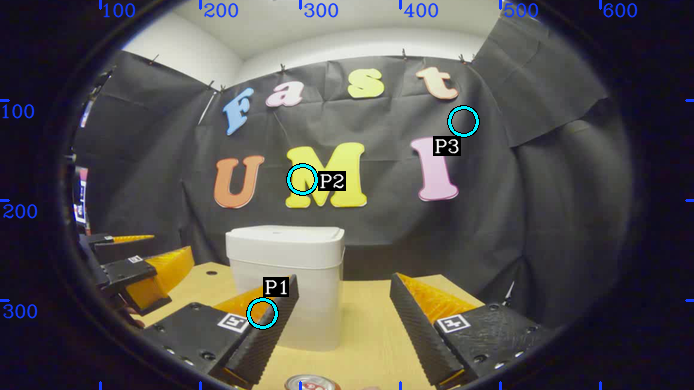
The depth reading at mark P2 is 32.3 inches.
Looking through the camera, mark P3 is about 26.7 inches away.
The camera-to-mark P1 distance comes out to 3.2 inches.
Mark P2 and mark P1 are 30.3 inches apart.
